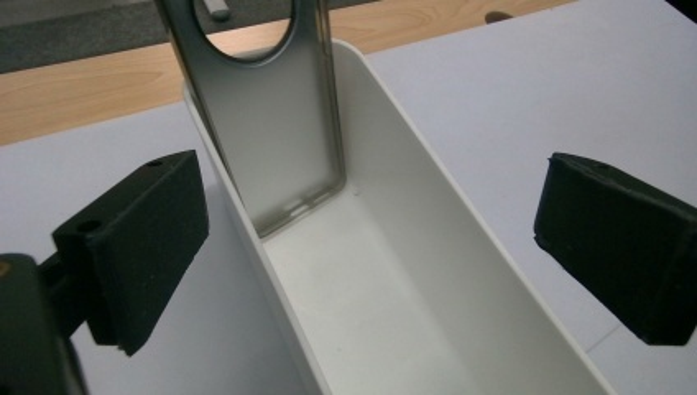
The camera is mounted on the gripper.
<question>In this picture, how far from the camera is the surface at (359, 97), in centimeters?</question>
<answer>21.0</answer>
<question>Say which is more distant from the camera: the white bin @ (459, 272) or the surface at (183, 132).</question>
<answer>surface at (183, 132)</answer>
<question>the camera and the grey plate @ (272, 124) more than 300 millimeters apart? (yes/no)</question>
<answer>no</answer>
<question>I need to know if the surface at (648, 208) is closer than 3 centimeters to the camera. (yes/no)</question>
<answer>no</answer>
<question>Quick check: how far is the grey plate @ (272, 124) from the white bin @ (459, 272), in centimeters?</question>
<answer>13.2</answer>
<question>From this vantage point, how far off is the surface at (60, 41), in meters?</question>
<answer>1.113</answer>
